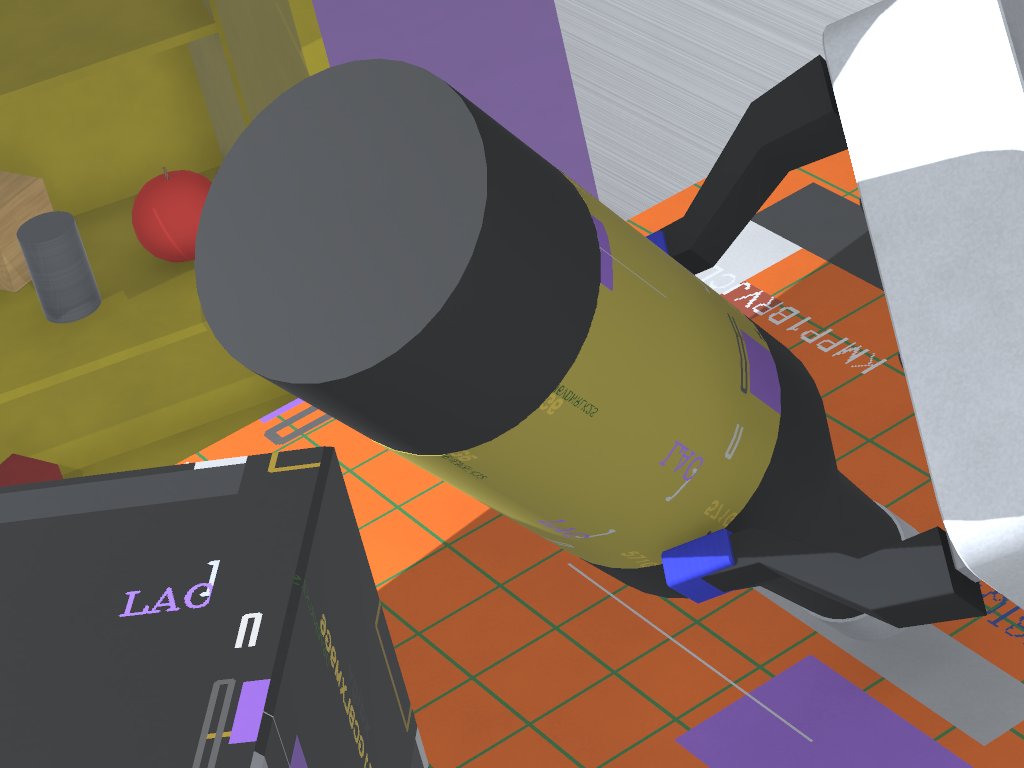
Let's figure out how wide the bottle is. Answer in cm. 5.9 cm.
